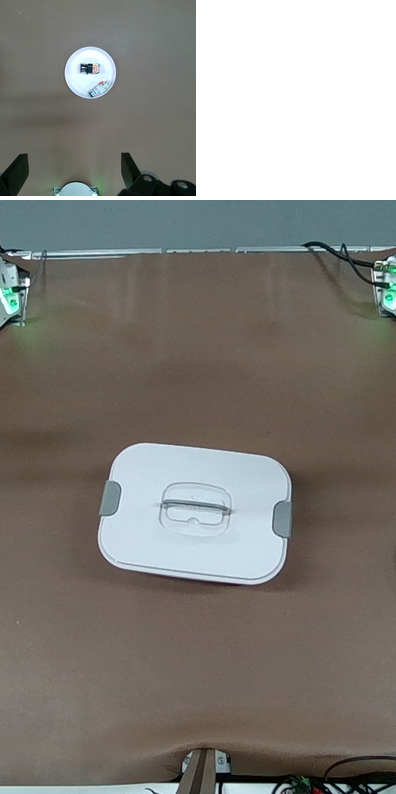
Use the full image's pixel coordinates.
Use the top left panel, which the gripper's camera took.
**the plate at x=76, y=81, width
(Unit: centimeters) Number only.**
18.4

